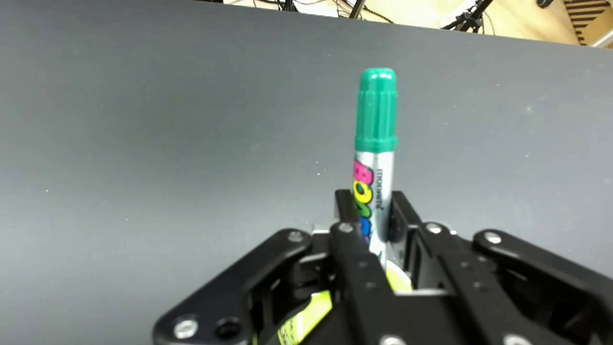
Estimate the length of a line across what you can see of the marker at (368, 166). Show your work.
True span ≈ 1.7 cm
Opposite edges: (353, 166), (392, 168)
Span in the image = sqrt((392 - 353)^2 + (168 - 166)^2) = 39 px
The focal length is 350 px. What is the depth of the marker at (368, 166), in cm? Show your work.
Distance = focal length * true span / span in the image = 350 * 1.7 / 39 = 15.3 cm
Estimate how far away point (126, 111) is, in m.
0.327
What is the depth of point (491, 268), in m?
0.115
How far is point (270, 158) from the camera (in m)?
0.343
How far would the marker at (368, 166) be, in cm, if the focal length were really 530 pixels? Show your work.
Distance = focal length * true span / span in the image = 530 * 1.7 / 39 = 23.1 cm
